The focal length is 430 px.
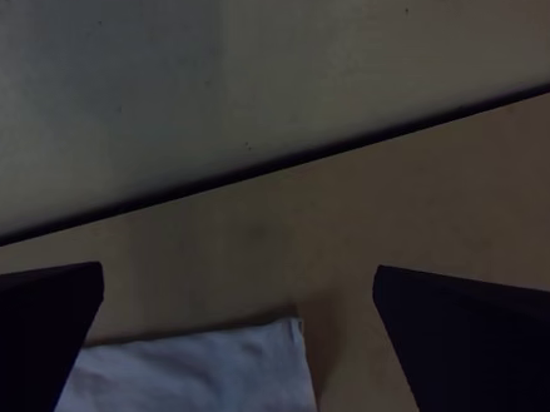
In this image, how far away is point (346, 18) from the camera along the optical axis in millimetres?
199

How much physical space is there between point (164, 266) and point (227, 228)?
0.167 ft

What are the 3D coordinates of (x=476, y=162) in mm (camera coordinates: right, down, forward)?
(139, -27, 273)

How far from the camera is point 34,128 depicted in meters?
0.225

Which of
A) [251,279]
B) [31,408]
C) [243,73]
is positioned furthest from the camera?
[251,279]

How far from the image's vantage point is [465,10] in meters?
0.205

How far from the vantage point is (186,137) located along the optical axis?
10.47 inches

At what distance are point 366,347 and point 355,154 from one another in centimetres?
12.8

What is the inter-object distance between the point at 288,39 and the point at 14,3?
13.4 centimetres

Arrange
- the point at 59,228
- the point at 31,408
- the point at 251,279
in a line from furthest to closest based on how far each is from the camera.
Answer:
the point at 59,228 > the point at 251,279 > the point at 31,408

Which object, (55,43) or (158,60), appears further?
(158,60)

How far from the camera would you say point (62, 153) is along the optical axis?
25.4 cm

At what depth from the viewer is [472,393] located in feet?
0.224

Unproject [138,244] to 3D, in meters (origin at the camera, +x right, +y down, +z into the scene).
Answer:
(-0.097, 0.029, 0.297)

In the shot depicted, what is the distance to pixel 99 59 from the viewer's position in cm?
19.0

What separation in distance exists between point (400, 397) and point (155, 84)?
230 millimetres

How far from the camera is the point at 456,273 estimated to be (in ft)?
0.831

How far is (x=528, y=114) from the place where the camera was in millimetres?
276

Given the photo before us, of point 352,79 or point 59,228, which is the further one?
point 59,228

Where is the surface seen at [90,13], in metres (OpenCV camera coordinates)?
(-0.080, -0.084, 0.163)

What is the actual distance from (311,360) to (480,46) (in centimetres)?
22.1

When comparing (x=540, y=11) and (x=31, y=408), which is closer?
(x=31, y=408)

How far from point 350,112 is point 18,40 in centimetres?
20.4
